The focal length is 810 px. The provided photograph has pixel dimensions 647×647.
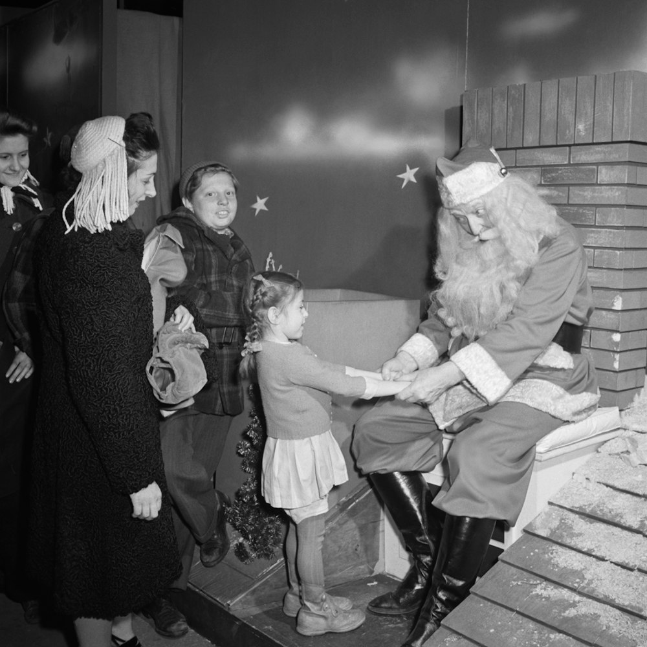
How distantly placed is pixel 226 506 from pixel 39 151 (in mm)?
3374

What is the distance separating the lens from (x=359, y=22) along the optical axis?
4.47 meters

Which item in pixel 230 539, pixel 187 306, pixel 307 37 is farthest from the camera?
pixel 307 37

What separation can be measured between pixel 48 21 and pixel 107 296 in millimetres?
4219

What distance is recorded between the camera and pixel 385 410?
3311 millimetres

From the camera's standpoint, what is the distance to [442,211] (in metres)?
3.45

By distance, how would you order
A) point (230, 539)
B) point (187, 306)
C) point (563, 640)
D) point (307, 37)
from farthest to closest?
point (307, 37), point (230, 539), point (187, 306), point (563, 640)

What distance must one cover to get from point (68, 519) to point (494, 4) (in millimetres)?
2985

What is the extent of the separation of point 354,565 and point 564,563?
1.14 meters

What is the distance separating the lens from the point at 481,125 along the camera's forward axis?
373 cm

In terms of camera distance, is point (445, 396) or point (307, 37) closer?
point (445, 396)

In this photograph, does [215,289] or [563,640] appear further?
[215,289]

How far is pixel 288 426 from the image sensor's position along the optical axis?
3.06 metres

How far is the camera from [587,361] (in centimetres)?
321

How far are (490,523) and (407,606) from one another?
687mm

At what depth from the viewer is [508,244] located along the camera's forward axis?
121 inches

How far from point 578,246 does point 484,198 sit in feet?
1.31

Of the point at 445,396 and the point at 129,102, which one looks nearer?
the point at 445,396

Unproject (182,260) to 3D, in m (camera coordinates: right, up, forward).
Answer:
(-0.58, 0.26, 3.31)

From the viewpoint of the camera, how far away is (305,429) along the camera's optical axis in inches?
120

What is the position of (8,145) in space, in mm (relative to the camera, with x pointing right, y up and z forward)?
(-1496, 847, 3832)

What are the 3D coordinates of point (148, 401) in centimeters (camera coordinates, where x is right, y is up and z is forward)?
(-54, -24, 250)

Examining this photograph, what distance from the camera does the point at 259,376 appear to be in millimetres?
3076
